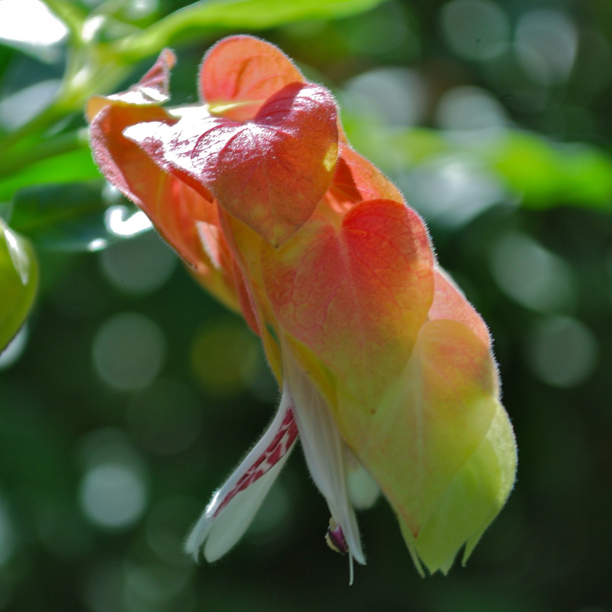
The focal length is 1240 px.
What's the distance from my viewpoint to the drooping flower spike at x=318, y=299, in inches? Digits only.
4.8

